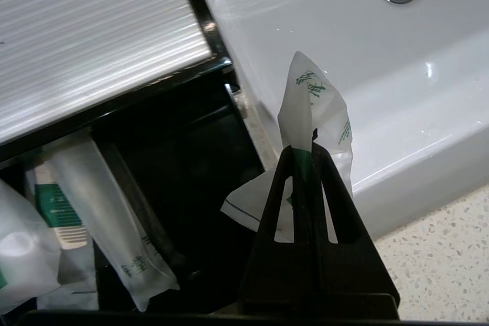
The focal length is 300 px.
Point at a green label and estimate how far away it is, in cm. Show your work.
Location: (56, 212)
Endpoints: (39, 184), (66, 226)
Apparent size = sqrt((66 - 39)^2 + (226 - 184)^2) = 50 px
Real size: about 3.2 cm
Depth = focal length * real size / apparent size = 300 * 3.2 / 50 = 19.2 cm
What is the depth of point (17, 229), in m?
0.175
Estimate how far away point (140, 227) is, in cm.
19.1
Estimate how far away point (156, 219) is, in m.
0.203
